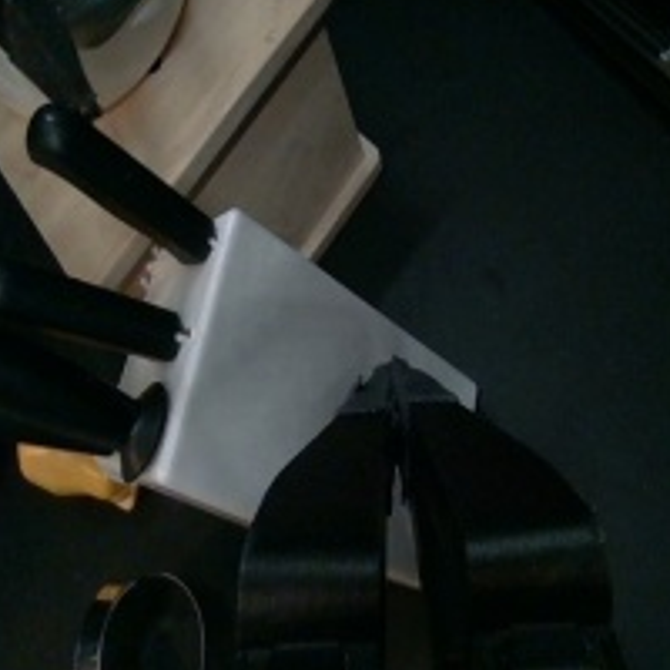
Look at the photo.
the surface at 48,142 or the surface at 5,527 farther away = the surface at 5,527
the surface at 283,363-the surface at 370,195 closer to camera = the surface at 283,363
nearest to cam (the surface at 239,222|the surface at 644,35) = the surface at 239,222
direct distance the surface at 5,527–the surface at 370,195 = 0.274 m
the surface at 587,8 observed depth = 0.307 m
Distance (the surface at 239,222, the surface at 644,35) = 0.254 m
